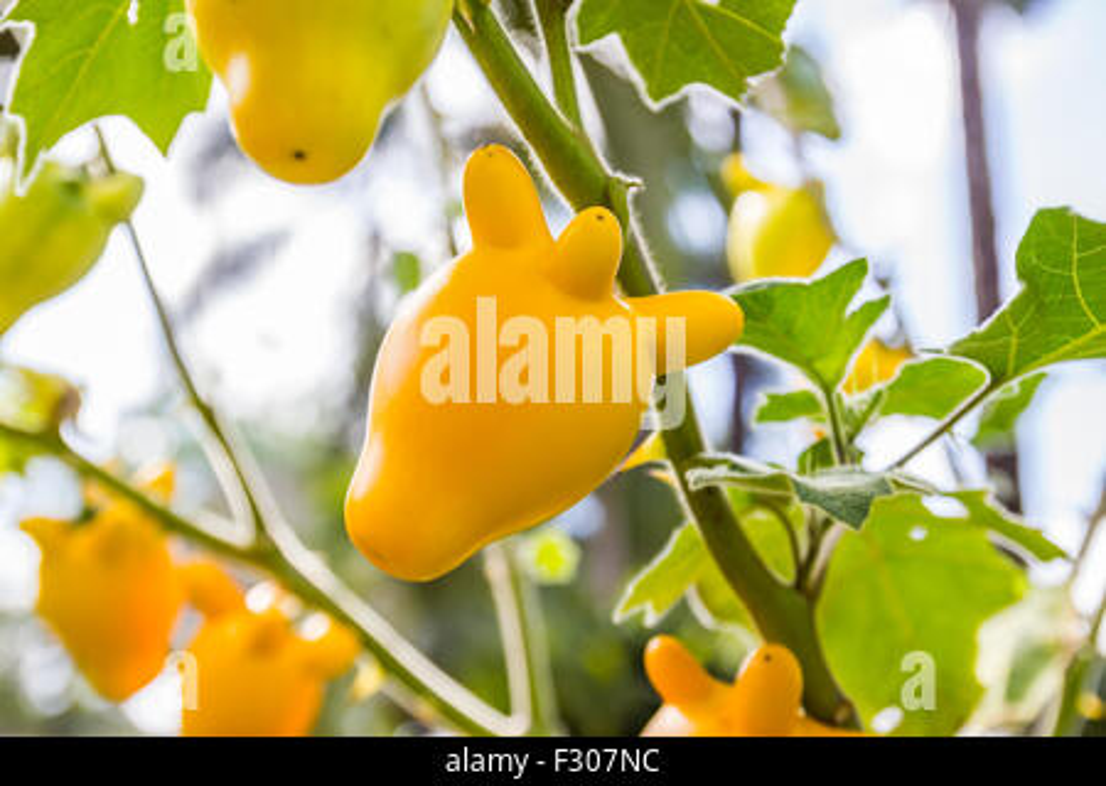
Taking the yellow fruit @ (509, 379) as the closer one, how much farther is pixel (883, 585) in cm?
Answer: About 10.5 cm.
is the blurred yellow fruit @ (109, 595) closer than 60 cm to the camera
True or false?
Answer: True.
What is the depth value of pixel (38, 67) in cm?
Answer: Estimated at 29.5 cm.
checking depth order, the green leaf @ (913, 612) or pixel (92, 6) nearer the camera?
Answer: Pixel (92, 6) is closer.
